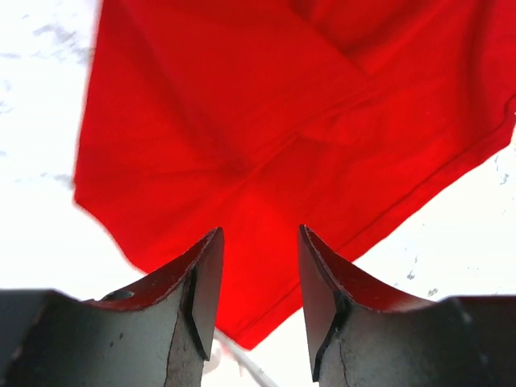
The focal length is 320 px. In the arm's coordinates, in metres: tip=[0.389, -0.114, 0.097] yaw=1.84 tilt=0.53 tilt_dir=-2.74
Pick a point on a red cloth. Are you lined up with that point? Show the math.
Red cloth: at (256, 118)
Spot straight below the gripper: (269, 180)
Gap right in the picture ≈ -0.008 m
Gap up in the picture ≈ 0.044 m
Picture right, in the arm's axes = (cos(yaw), sin(yaw)) = (cos(1.84), sin(1.84)) = (-0.266, 0.964)
Picture up, in the arm's axes = (-sin(yaw), cos(yaw)) = (-0.964, -0.266)
Move = gap right × picture right + gap up × picture up = -0.008 × (-0.266, 0.964) + 0.044 × (-0.964, -0.266) = (-0.040, -0.019) m
Goal = tip + move = (0.389, -0.114) + (-0.040, -0.019) = (0.349, -0.133) m
Distance to move = √((-0.040)² + (-0.019)²) = 0.044 m
Lined up (within 0.02 m)? 0.044 ≥ 0.02, so no
